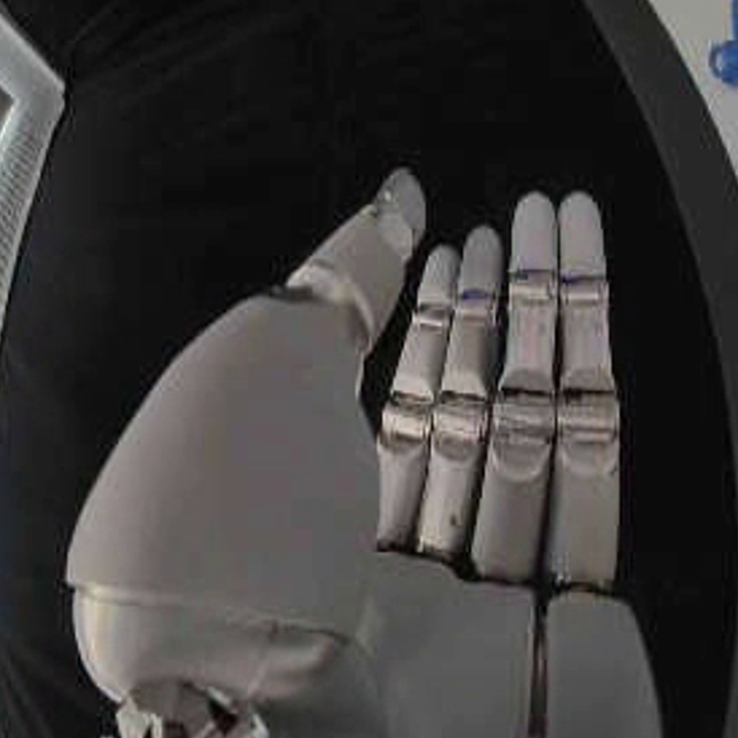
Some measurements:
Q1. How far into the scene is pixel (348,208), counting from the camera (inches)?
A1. 24.8 in.

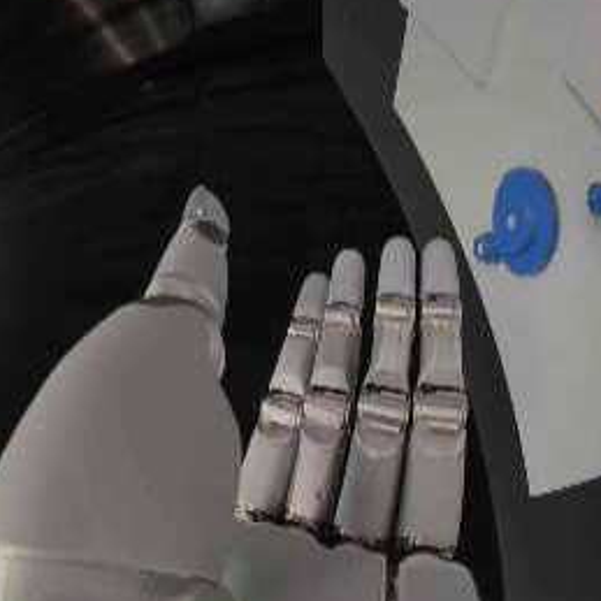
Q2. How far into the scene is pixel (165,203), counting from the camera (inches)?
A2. 33.6 in.

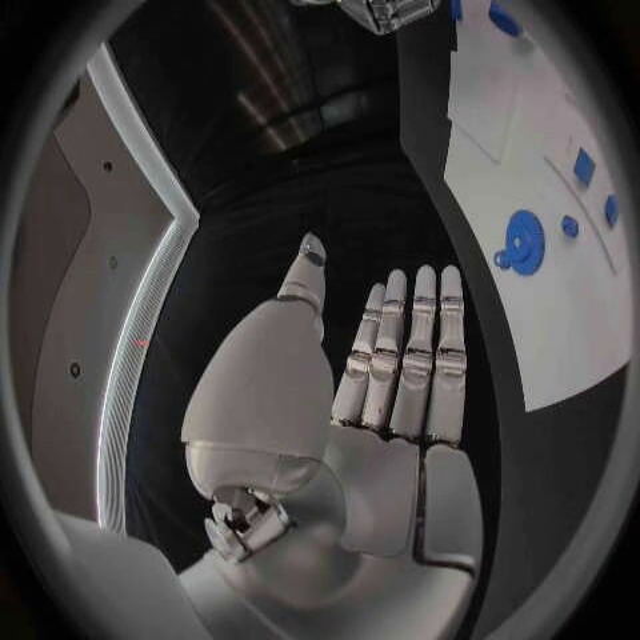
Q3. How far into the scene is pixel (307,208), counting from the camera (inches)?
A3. 37.0 in.

